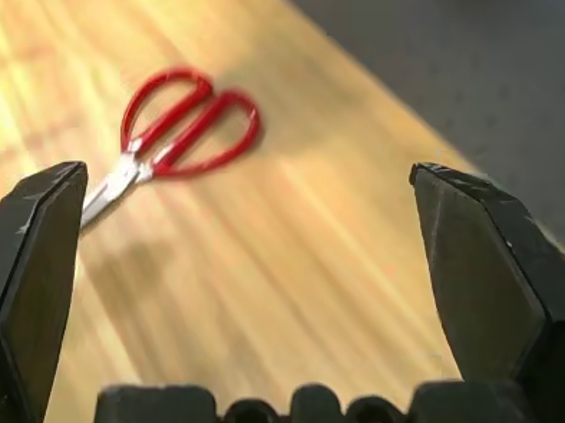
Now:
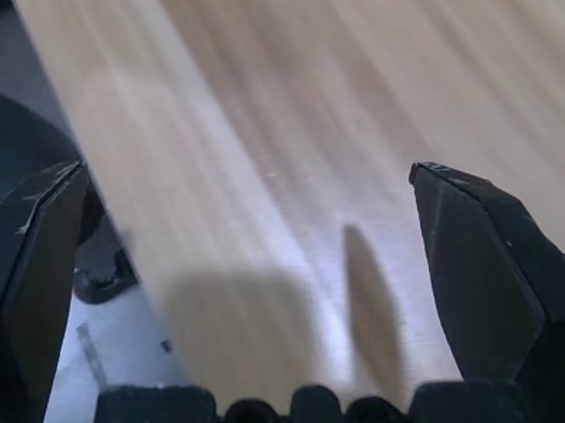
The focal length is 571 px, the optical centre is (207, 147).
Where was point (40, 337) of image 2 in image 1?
on the gripper
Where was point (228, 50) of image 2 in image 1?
[144, 330]
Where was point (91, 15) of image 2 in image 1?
hidden
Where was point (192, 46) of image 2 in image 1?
[118, 327]
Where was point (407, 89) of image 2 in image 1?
[270, 359]
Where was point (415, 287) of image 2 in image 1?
out of view
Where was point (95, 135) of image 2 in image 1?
hidden
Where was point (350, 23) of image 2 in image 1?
[230, 309]
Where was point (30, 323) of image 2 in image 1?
on the gripper
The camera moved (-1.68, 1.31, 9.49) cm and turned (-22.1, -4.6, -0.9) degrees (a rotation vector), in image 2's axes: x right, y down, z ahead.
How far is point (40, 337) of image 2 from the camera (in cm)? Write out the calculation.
In image 1: it moves with the camera, so can't triangulate
Depth ~ 9.4 cm
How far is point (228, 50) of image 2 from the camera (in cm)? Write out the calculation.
In image 1: (144, 330)
Lens distortion: small
Corrected for the turn = (144, 330) rotated by (22.1, 4.6, 0.9) degrees = (191, 103)
Shift in y = 103 - 50 = 53 px
Pixels from centre = 103 - 147 = -44 px
Depth = (focal length * move down - pixels from centre * move ahead) / shift = (571 * 1.31 - (-44) * 9.49) / 53 = (748.01 - (-417.56)) / 53 = 1165.57 / 53 = 22.0 cm
